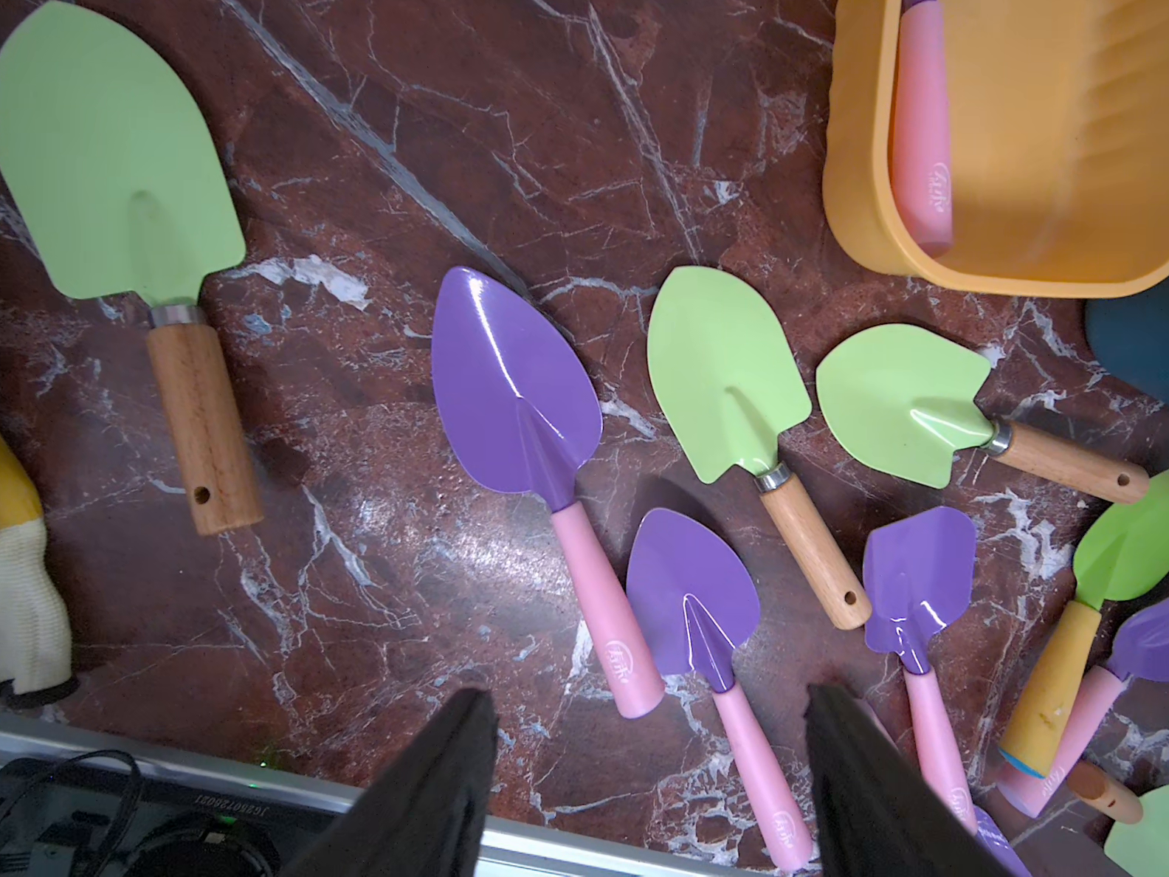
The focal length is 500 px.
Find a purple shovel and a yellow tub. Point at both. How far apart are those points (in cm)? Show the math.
Purple shovel: at (514, 395), depth ≈ 23.4 cm
Yellow tub: at (1100, 85), depth ≈ 24.6 cm
Difference across the image ≈ 32.2 cm
Depth difference = 24.6 - 23.4 = 1.2 cm
Total distance = √(difference across the image² + depth difference²) = √(32.2² + 1.2²) = 32.2 cm
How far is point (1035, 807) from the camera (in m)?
0.309
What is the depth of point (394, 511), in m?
0.243
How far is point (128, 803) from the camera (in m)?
0.233
